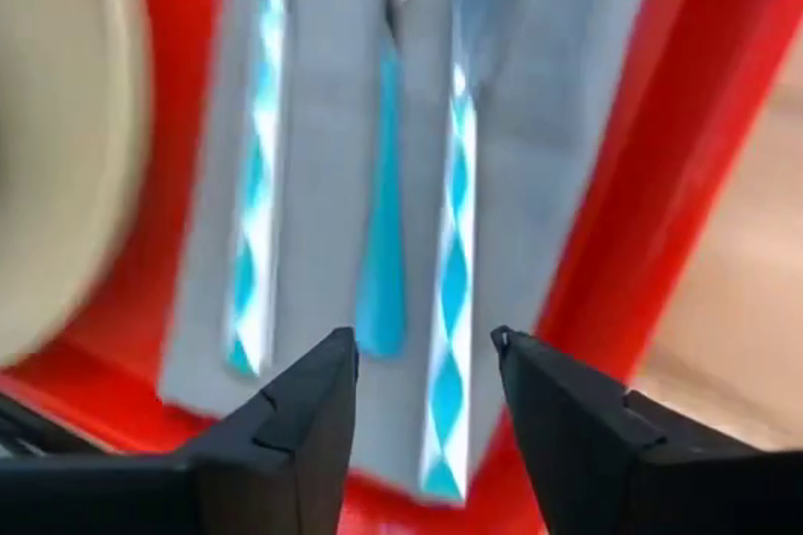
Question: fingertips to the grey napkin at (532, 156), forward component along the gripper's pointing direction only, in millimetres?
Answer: 47 mm

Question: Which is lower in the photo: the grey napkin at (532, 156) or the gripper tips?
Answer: the gripper tips

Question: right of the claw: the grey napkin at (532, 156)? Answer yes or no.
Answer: yes

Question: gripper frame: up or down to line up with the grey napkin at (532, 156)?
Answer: up

